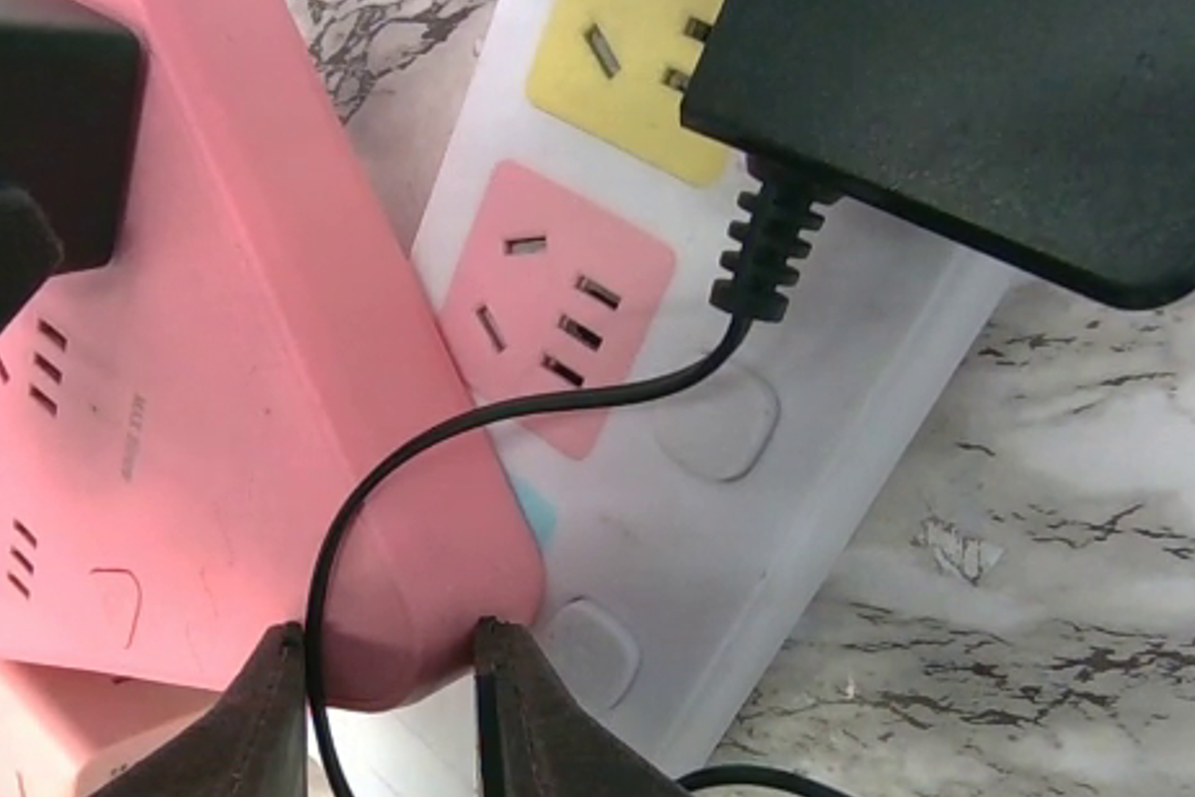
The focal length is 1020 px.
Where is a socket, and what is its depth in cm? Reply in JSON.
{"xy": [559, 283], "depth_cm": 13.7}
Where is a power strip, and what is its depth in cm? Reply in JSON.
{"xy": [697, 516], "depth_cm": 13.5}
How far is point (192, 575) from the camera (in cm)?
15.7
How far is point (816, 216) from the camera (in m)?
0.093
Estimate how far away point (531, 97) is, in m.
0.133
